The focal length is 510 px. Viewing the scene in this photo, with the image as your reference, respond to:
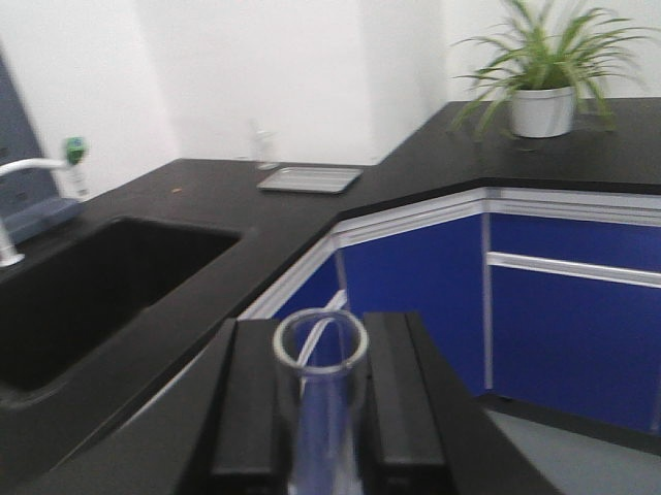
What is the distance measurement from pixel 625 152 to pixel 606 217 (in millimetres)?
187

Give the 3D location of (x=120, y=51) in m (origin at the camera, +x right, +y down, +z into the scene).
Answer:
(-0.564, -0.493, 1.449)

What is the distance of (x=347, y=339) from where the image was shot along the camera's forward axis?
0.103 metres

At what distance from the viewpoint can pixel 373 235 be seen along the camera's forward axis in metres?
1.169

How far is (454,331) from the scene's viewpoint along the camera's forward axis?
1350mm

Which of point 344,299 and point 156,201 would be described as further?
point 156,201

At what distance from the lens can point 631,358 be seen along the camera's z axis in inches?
47.35

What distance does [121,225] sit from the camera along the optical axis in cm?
123.0

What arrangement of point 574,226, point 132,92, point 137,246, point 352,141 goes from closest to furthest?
1. point 574,226
2. point 137,246
3. point 352,141
4. point 132,92

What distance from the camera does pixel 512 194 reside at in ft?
3.849

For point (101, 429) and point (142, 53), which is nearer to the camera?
point (101, 429)

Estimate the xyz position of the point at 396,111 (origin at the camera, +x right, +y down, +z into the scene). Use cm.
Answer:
(21.0, -31.7, 141.9)

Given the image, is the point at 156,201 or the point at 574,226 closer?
the point at 574,226

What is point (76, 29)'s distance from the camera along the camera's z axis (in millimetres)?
1328

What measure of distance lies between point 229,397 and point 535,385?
146.0 cm

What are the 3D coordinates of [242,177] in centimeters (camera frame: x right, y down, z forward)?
(-21.3, -13.1, 139.0)

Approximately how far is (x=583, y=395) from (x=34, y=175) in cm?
146.2

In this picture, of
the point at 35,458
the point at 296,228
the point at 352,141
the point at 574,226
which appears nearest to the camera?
the point at 35,458

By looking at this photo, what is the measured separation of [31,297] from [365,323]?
112.5 centimetres

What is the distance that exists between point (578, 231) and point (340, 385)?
47.31 inches

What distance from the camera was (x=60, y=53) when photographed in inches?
50.98

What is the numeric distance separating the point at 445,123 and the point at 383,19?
0.430 metres

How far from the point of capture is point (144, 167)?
5.085ft
